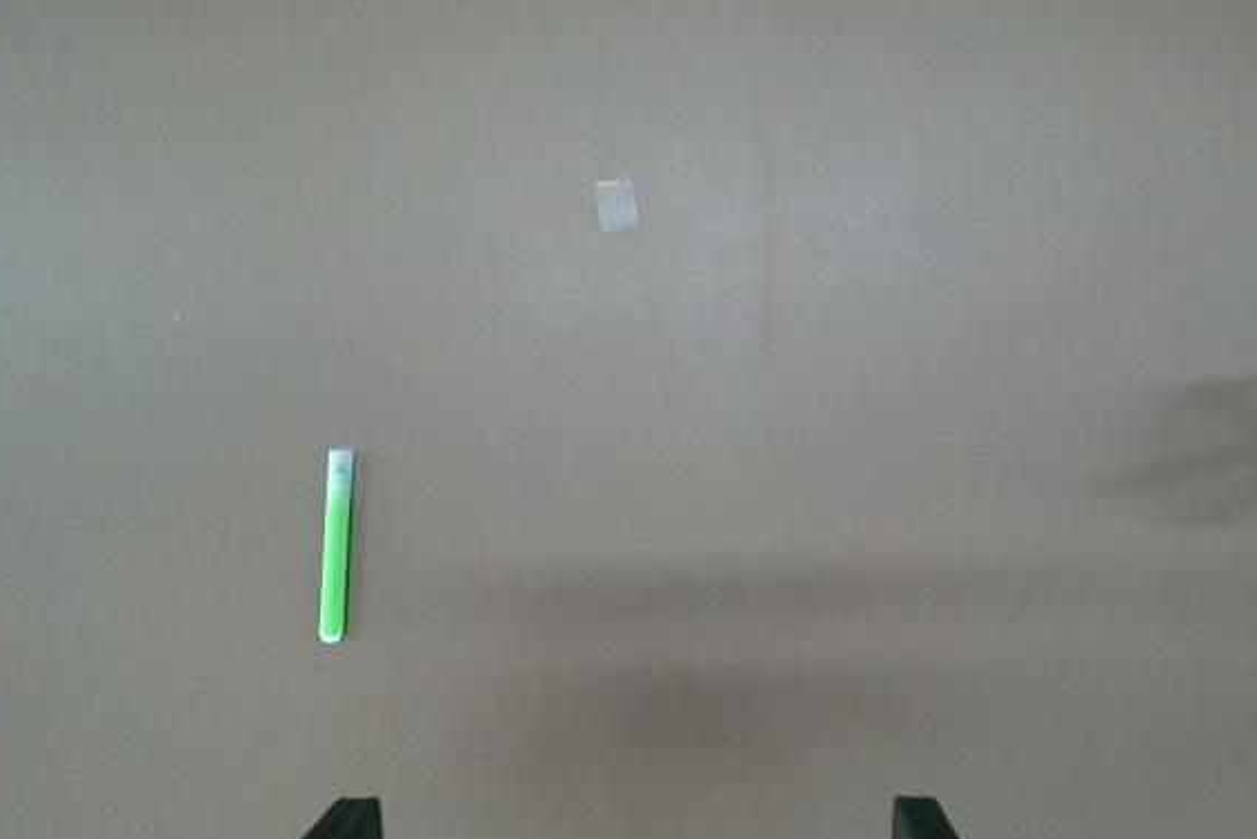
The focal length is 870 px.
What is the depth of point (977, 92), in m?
0.525
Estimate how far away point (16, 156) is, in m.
0.562
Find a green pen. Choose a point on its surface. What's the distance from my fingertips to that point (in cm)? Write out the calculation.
Where the fingertips would meet: pixel (640, 816), depth ≈ 16.4 cm
Green pen: pixel (339, 459), depth ≈ 57.2 cm
Forward = object depth − fingertip depth = 57.2 − 16.4 = 40.8 cm
Right of the fingertips ≈ -22.6 cm
Down from the fingertips ≈ -8.3 cm
Distance = √(forward² + right² + down²) = √(40.8² + (-22.6)² + (-8.3)²) = 47.4 cm
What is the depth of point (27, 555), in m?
0.597
